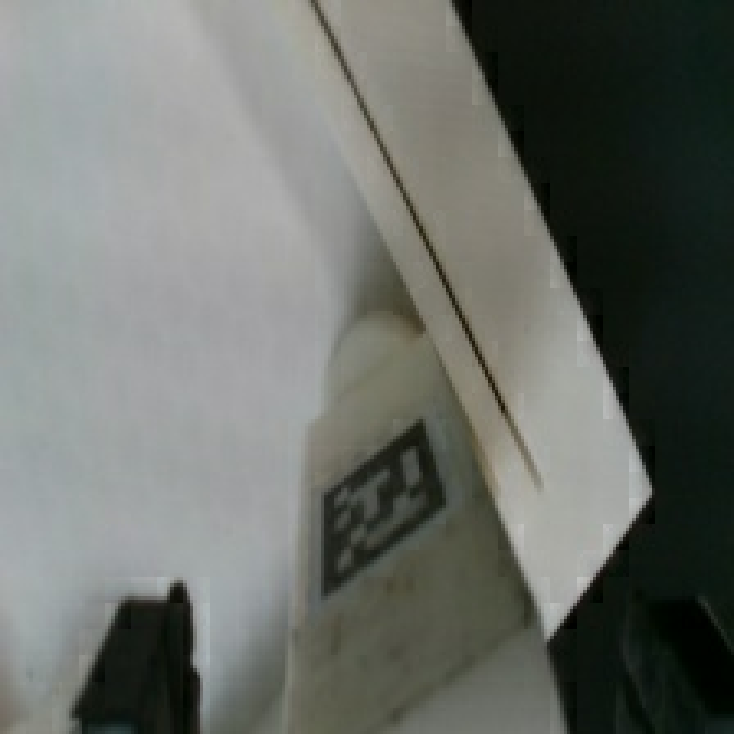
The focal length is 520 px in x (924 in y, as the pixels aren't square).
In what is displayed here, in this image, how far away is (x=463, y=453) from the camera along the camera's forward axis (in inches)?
3.19

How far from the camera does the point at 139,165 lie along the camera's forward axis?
0.128m

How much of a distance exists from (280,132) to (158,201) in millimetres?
32

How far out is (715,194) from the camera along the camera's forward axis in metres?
0.142

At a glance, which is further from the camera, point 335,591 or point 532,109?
point 532,109

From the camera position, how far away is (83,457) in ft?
0.451

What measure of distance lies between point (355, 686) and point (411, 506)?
21 millimetres

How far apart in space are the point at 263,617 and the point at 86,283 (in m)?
0.069

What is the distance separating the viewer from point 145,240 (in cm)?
13.0

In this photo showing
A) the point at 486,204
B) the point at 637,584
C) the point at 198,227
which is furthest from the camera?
the point at 637,584

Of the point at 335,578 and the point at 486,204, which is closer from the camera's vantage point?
the point at 335,578

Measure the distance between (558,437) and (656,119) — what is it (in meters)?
0.059

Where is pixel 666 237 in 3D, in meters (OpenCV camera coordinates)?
(0.081, -0.019, 0.143)

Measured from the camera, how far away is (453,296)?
0.373 ft

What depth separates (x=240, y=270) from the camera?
0.437ft

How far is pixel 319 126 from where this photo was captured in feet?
0.424

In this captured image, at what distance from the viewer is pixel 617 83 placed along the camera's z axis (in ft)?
0.444

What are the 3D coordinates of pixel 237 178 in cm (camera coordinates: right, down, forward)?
(-3.4, -2.6, 13.0)

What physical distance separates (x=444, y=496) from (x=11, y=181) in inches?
4.56

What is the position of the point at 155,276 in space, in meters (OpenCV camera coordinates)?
(-0.055, -0.012, 0.132)

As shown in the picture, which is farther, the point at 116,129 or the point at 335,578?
the point at 116,129

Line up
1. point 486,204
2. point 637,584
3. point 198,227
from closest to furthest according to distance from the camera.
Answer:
point 486,204, point 198,227, point 637,584
